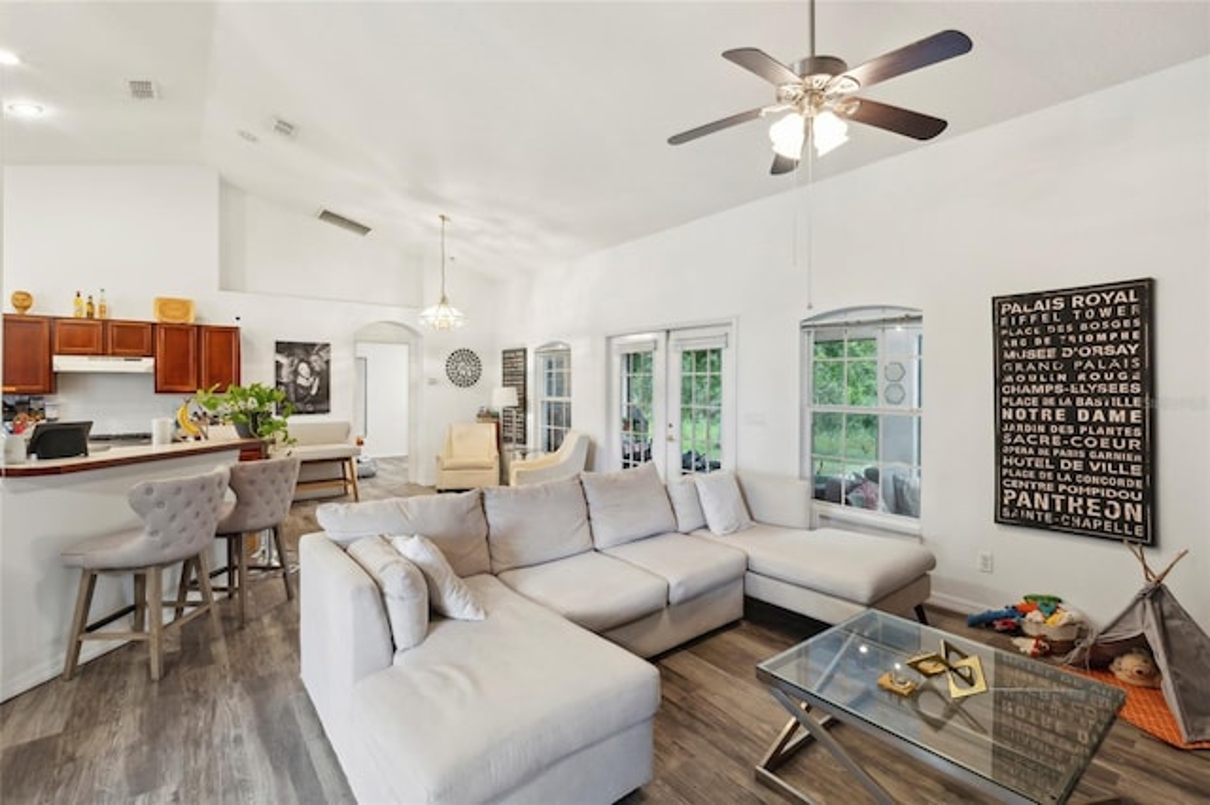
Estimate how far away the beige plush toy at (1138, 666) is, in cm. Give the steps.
Opposite edges: (1109, 668), (1158, 668)
Real size ≈ 23.1 cm
Size in the image = 1158 - 1109 = 49 px
Focal length ≈ 540 px
Depth = focal length × real size / size in the image = 540 × 23.1 / 49 = 254.6 cm
